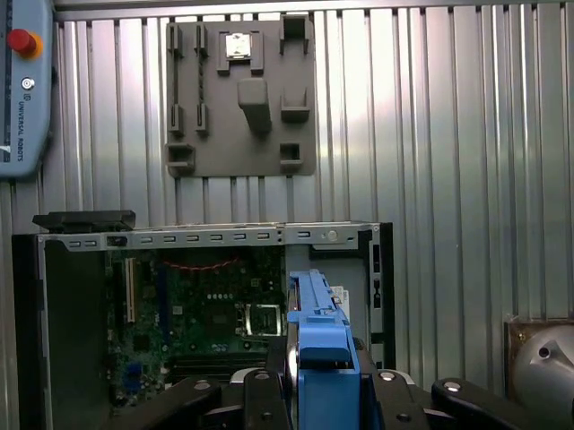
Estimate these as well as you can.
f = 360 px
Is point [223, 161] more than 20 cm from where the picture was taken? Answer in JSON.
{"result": true}

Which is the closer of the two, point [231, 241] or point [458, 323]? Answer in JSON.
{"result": "point [231, 241]"}

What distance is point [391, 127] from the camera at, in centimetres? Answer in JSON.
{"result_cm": 50.7}

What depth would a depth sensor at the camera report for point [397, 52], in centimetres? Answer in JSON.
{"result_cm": 50.7}

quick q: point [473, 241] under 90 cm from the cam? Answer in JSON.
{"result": true}

